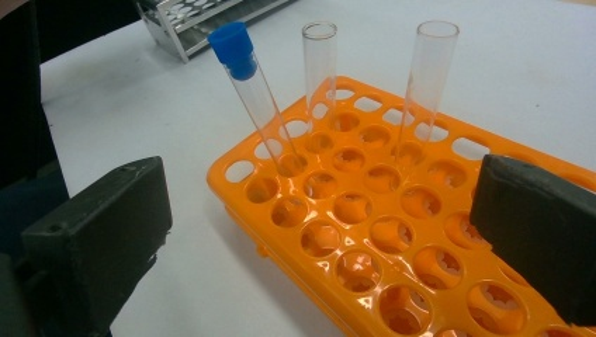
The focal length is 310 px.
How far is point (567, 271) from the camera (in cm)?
6.1
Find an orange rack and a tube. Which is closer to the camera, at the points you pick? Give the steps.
Orange rack: pixel (360, 226), depth ≈ 14.1 cm
Tube: pixel (228, 38), depth ≈ 11.7 cm
Compare the depths: 11.7 < 14.1
Answer: tube
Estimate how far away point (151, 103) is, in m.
0.343
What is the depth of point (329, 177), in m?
0.165
